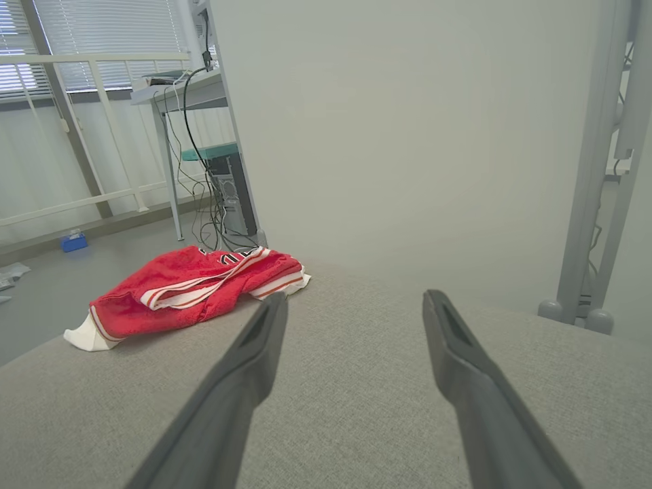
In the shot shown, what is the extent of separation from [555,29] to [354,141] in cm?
41.2

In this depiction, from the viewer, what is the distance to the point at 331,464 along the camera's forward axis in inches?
8.18

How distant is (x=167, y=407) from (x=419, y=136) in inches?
23.53

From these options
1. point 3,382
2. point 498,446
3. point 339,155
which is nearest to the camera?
point 498,446

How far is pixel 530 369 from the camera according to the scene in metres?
0.26

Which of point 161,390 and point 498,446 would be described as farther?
point 161,390

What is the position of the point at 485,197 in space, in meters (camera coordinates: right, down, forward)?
(0.286, -0.085, 0.589)

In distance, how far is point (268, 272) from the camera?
42.1 centimetres

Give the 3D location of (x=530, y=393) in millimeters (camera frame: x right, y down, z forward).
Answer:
(155, 113, 234)

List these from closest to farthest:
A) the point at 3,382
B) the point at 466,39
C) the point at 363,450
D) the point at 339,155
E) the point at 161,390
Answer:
the point at 363,450 < the point at 161,390 < the point at 3,382 < the point at 466,39 < the point at 339,155

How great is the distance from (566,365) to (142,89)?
62.44 inches

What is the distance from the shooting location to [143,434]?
0.27 metres

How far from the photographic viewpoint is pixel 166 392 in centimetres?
31.4

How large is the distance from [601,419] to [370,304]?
9.68 inches

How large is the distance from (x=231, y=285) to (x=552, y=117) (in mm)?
520

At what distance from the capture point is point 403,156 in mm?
690

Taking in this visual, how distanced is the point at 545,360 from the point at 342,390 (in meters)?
0.18

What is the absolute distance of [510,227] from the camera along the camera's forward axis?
570 mm

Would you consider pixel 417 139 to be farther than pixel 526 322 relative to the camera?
Yes

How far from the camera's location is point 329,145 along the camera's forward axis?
2.721ft

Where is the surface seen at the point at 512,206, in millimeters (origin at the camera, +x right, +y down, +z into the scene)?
(321, -67, 560)

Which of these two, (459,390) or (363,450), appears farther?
(363,450)

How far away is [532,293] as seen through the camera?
1.869ft
